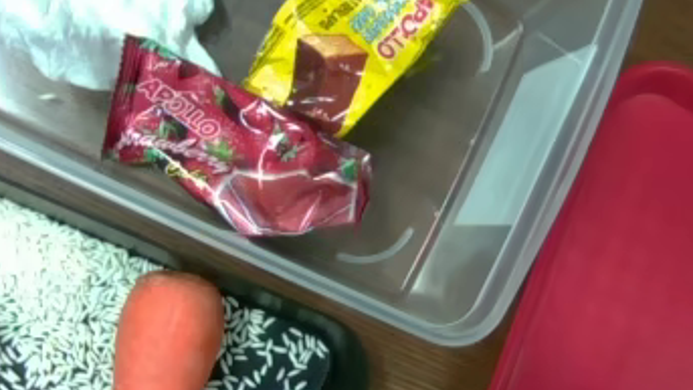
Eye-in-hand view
Let me know the depth of pixel [354, 201]. Answer in centimetres. Digits only.
26.6

Depth of pixel [401, 31] from the viewer? Answer in centimetres. Digits only.
28.5

Pick the nearer of pixel [615, 245] and pixel [213, 203].
pixel [213, 203]

Find out if pixel [300, 95] is farther than 10 cm from the camera
(Y/N)
Y.

What's the camera depth reading for pixel [182, 178]? Answer in centimetres. Digits only.
27.2

Camera distance of pixel [423, 132]? Answer in centimetres. Digits only.
32.3

